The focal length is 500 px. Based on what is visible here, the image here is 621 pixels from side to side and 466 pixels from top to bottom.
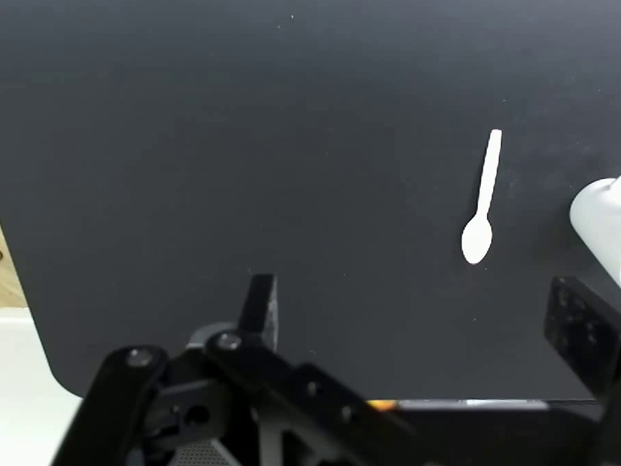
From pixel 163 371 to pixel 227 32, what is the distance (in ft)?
1.437

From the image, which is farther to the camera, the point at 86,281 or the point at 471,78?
the point at 86,281

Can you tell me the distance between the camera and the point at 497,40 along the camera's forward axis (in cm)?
47.1

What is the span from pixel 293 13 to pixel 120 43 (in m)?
0.170

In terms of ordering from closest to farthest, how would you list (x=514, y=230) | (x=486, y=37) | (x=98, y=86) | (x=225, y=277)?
(x=486, y=37), (x=98, y=86), (x=514, y=230), (x=225, y=277)

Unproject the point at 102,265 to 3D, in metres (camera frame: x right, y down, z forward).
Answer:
(-0.247, 0.038, 0.603)

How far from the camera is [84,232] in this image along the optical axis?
0.585 metres

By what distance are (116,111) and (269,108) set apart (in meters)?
0.158

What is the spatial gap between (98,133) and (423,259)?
37.7 cm

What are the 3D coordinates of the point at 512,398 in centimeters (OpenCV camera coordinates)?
(26.6, 21.8, 65.7)

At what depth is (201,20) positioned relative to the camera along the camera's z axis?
0.479 metres

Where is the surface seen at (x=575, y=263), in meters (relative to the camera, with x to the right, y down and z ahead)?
(0.300, 0.035, 0.564)

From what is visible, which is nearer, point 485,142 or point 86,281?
point 485,142

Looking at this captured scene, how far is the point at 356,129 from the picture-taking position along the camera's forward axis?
1.687 ft

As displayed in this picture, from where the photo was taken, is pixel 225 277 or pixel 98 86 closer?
pixel 98 86

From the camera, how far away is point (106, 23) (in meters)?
0.485

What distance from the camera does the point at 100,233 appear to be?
585 mm

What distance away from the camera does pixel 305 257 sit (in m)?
0.582

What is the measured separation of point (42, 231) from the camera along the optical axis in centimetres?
58.7

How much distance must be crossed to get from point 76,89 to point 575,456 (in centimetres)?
54.5

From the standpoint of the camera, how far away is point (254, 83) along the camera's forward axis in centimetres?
50.2

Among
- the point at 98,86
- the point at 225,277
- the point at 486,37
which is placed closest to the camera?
the point at 486,37

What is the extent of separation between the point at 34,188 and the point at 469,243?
48.5 centimetres
